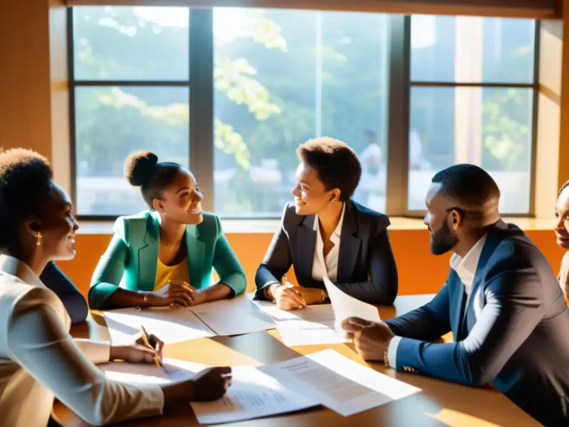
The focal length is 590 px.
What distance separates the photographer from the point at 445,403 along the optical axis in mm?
1350

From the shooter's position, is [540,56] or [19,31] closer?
[19,31]

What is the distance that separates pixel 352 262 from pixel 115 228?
100 cm

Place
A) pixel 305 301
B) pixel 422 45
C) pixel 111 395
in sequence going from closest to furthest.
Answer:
pixel 111 395
pixel 305 301
pixel 422 45

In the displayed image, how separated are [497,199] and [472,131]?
2.79m

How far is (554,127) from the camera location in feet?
13.6

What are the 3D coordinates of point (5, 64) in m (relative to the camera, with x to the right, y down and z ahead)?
(-1.66, -0.88, 3.53)

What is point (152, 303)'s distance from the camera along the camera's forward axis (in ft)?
7.13

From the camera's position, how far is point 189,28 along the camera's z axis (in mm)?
3914

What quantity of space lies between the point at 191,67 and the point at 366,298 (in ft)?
7.51

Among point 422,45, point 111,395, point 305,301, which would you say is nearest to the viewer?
point 111,395

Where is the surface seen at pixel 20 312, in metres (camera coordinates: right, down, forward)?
(-0.51, 0.19, 1.14)

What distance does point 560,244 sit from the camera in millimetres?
2189

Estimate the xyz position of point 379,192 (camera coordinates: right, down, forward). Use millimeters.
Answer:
(679, -149, 4234)

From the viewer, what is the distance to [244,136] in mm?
4070

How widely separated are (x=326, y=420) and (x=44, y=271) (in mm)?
1264

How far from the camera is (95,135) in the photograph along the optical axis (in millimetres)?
3977

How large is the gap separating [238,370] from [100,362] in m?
0.37

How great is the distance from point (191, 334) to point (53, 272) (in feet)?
2.05

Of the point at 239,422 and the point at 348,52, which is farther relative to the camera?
the point at 348,52

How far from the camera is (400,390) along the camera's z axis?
1.42 metres

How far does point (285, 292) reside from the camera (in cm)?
219
